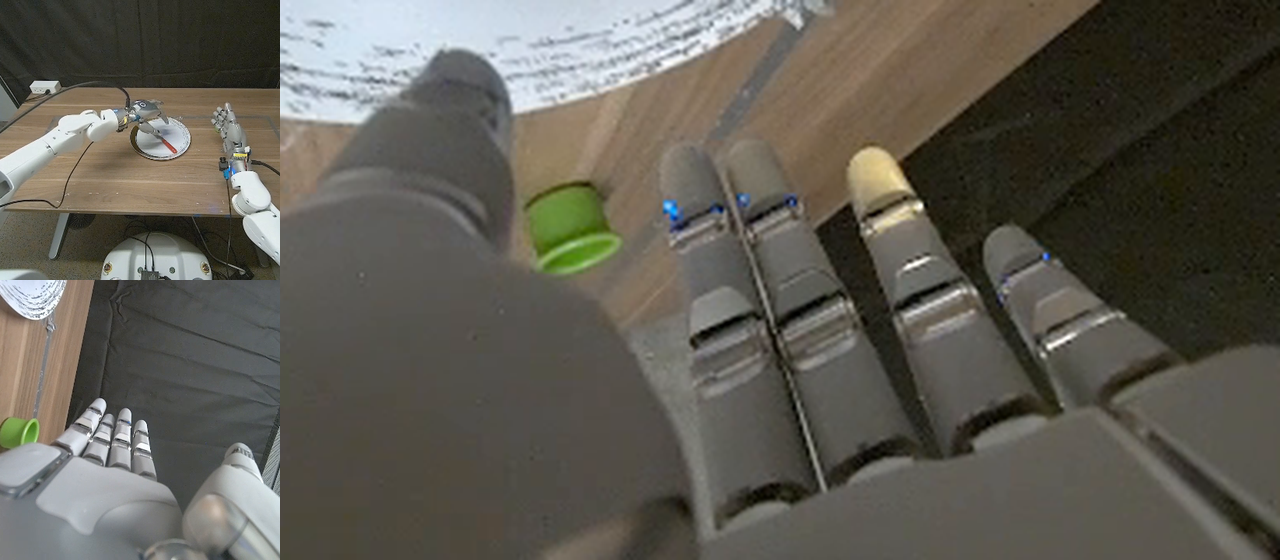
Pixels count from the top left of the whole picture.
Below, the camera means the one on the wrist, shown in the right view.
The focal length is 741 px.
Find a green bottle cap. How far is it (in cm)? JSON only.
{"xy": [565, 232], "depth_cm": 40.4}
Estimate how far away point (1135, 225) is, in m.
0.516
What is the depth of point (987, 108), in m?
0.595
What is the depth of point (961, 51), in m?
0.465
